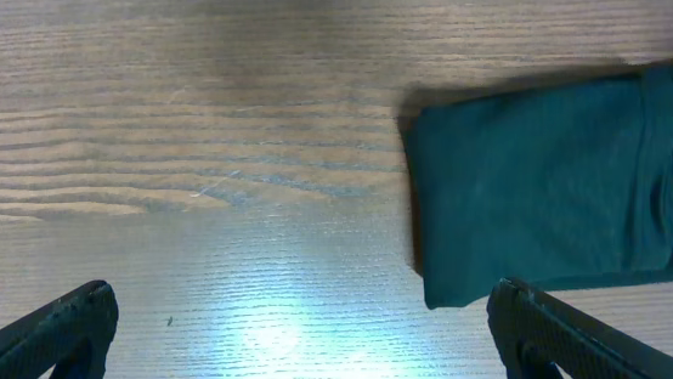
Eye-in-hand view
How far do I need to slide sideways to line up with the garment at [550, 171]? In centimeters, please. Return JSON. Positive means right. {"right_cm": 17.3}
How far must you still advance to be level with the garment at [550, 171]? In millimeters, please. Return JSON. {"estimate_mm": 173}
